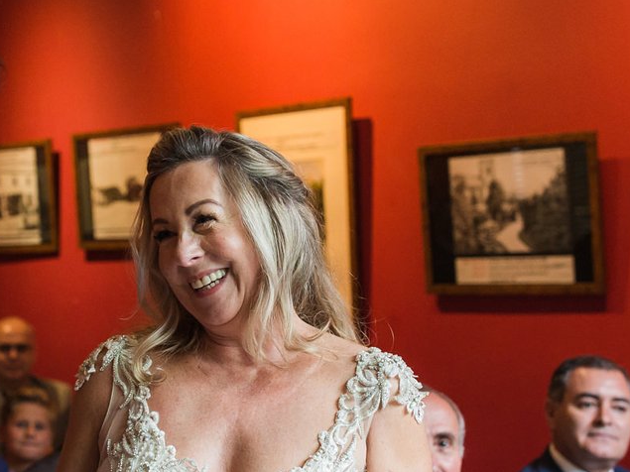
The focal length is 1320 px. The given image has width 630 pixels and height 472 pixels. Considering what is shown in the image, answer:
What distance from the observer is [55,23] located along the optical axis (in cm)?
691

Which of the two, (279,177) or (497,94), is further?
(497,94)

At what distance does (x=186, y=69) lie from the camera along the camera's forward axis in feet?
20.4

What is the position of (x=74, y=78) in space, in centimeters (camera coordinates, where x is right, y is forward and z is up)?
(-124, 677, 81)

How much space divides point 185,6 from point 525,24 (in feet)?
6.22

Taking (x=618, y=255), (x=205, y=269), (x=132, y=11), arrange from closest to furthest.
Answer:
(x=205, y=269)
(x=618, y=255)
(x=132, y=11)

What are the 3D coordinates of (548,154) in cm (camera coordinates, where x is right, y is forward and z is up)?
(82, 481, 29)

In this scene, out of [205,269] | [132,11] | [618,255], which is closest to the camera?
[205,269]

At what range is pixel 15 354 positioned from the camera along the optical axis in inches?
251

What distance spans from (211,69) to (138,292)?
12.0 ft

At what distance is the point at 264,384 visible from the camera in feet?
7.91

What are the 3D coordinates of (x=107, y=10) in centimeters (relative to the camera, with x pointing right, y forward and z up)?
(-105, 661, 114)

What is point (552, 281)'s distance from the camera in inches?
189

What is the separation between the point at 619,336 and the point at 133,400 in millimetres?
2628

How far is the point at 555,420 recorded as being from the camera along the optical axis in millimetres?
4304

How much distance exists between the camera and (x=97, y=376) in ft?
8.32

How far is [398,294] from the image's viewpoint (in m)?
5.31

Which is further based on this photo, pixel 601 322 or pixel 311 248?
pixel 601 322

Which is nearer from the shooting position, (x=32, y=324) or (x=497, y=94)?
(x=497, y=94)

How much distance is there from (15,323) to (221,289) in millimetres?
4210

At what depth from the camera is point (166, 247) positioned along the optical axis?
246 centimetres

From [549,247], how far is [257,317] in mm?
2560

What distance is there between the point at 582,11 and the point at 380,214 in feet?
3.75
